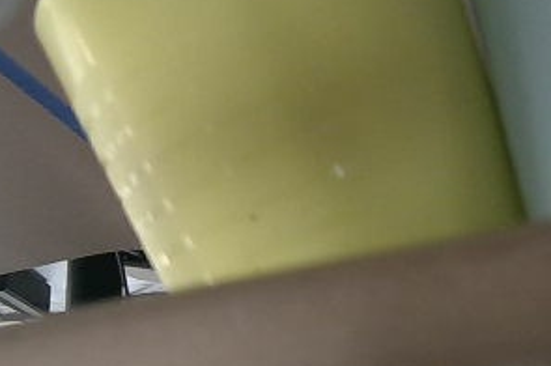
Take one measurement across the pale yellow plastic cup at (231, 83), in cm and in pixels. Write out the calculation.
True size ≈ 6.3 cm
Edge pixels: (87, 129), (461, 12)
Size in pixels = sqrt((461 - 87)^2 + (129 - 12)^2) = 392 px
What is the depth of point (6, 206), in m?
0.446
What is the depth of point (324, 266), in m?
0.072
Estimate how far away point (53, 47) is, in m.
0.143
